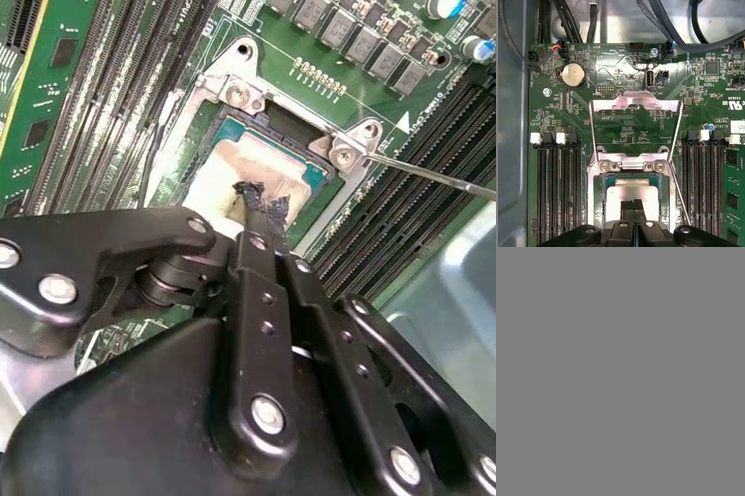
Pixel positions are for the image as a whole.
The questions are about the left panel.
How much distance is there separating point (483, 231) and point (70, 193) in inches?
6.83

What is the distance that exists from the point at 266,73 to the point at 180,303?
3.47 inches

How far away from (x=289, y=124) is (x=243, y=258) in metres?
0.069

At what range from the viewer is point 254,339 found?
0.077m

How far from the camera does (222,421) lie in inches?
2.38

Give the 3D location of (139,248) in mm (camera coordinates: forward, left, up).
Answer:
(93, 25, 0)

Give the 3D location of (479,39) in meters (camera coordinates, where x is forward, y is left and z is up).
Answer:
(0.139, -0.076, 0.069)

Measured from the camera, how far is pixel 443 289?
0.182 m

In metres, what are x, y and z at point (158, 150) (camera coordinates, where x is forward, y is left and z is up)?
(0.158, 0.035, 0.038)

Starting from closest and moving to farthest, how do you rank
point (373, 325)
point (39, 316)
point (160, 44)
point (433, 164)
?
point (39, 316) < point (373, 325) < point (160, 44) < point (433, 164)

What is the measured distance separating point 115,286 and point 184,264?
1.9 cm

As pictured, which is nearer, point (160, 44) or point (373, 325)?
point (373, 325)

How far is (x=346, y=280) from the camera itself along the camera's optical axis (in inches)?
7.65

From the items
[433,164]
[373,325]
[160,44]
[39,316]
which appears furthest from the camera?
[433,164]

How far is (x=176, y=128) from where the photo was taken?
15.4cm

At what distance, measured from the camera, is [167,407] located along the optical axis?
6.2cm

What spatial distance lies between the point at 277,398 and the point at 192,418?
0.046 ft

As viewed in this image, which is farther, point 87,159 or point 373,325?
point 87,159

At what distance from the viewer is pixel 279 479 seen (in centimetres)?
6.2

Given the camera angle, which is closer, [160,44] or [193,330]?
[193,330]

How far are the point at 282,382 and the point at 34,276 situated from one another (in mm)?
46

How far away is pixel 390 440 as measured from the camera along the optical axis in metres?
0.071

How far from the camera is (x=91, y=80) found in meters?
0.141
